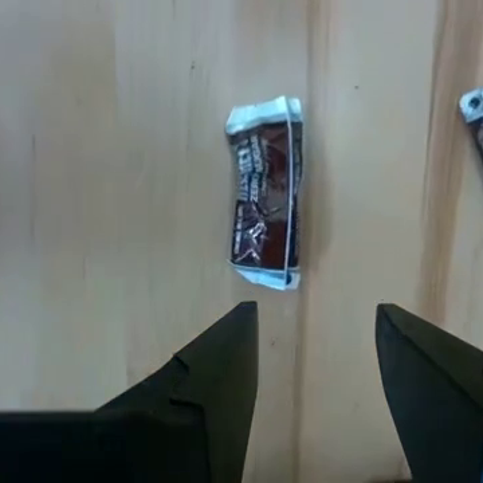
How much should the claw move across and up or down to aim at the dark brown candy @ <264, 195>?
1.6 cm left, then 1.6 cm up.
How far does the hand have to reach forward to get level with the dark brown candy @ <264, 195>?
7.1 cm.
